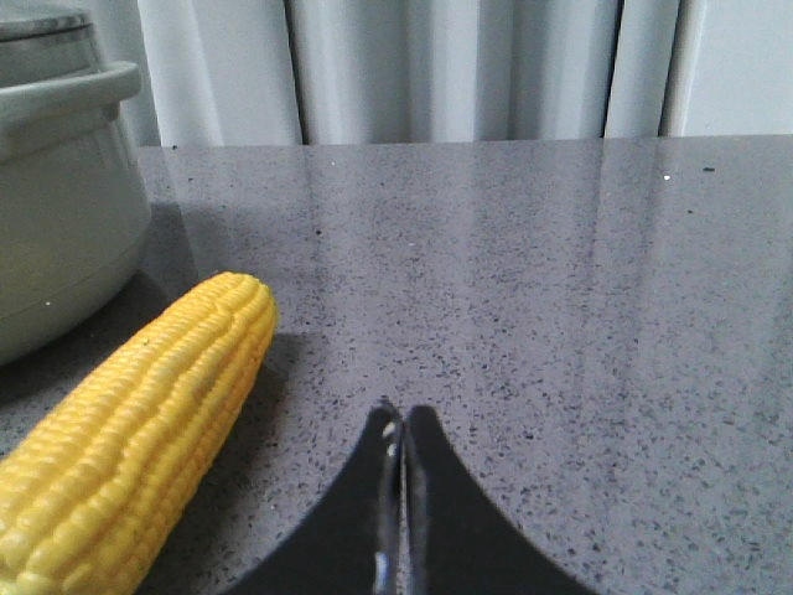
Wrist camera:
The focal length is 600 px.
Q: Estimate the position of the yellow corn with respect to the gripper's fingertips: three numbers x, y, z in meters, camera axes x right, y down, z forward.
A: -0.077, 0.019, 0.035
